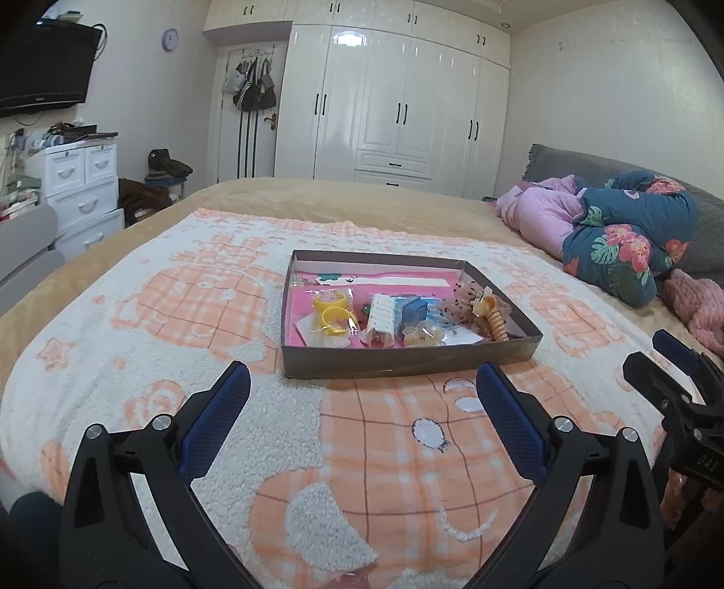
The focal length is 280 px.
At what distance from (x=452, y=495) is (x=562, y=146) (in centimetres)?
262.3

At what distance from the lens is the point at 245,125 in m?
2.66

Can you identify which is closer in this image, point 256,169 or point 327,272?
point 327,272

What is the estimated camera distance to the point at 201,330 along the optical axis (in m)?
0.27

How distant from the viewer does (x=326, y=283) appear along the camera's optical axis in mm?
411

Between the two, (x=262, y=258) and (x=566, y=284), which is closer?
(x=262, y=258)

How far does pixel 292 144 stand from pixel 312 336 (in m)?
2.64

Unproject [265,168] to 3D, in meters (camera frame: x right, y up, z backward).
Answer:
(-1.107, 1.385, -2.891)

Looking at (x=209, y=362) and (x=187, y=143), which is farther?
(x=187, y=143)

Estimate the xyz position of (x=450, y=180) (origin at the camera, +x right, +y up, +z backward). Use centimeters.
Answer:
(93.9, 114.3, -270.0)

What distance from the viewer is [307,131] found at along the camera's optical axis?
2363mm

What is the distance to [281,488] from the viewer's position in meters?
0.14

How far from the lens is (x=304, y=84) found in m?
2.13

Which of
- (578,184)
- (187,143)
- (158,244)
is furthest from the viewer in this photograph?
(187,143)

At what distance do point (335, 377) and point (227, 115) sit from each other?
352.4 centimetres

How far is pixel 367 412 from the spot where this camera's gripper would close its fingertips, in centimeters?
10.8

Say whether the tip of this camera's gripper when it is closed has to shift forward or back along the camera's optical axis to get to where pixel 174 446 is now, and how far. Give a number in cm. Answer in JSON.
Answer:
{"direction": "back", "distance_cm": 7.5}

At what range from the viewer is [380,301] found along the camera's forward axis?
12.25 inches

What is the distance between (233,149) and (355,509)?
3.55 meters

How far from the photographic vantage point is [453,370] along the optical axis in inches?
10.85

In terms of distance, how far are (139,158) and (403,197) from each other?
6.791ft

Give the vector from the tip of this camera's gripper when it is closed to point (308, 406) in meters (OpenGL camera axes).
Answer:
(-0.043, -0.062, -0.082)

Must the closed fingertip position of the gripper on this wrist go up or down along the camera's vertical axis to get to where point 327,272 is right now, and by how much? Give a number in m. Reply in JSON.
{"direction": "up", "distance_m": 0.061}

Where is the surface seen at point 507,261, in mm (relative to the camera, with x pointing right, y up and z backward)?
(372, 68, -641)

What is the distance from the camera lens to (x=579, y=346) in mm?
319

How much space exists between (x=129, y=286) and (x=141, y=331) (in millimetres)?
129

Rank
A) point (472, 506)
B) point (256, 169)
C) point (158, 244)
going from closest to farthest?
point (472, 506), point (158, 244), point (256, 169)
